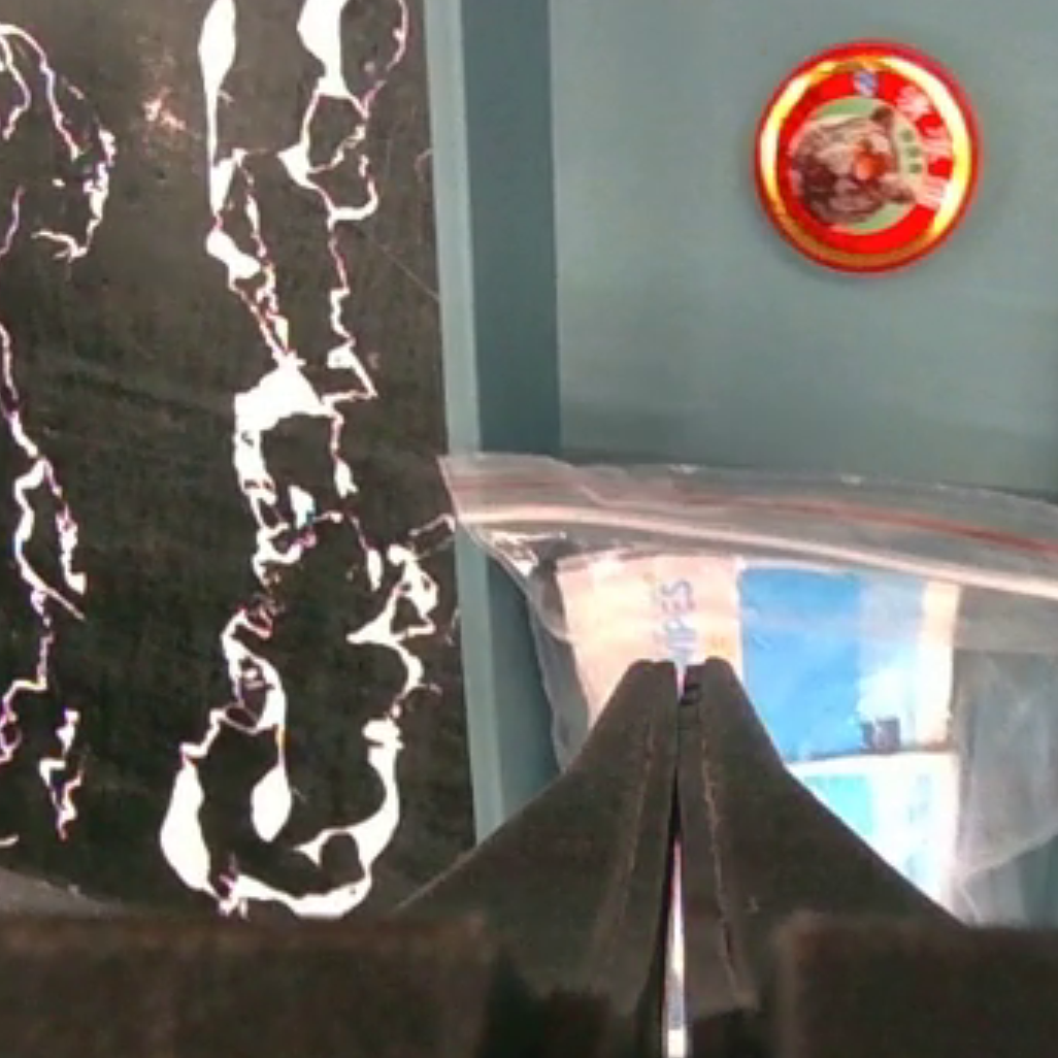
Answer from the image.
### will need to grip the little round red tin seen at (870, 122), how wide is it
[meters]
About 0.025 metres.

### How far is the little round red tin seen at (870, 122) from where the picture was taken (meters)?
About 0.153 metres.

